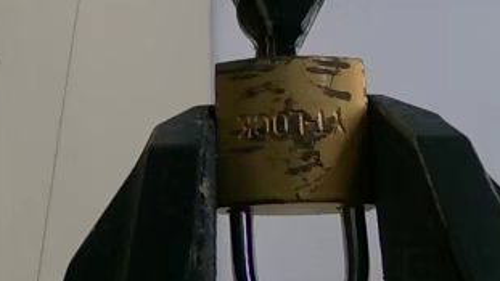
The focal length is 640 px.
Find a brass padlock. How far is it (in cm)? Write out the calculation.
Position in the image: (290, 132)
Edge pixels: (290, 56), (293, 204)
Span in pixels = √((293 − 290)² + (204 − 56)²) = 148 px
True span ≈ 2.2 cm
Depth = focal length × true span / span in pixels = 640 × 2.2 / 148 = 9.5 cm
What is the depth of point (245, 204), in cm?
9.2
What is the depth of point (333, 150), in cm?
9.2
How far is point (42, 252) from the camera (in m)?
0.336
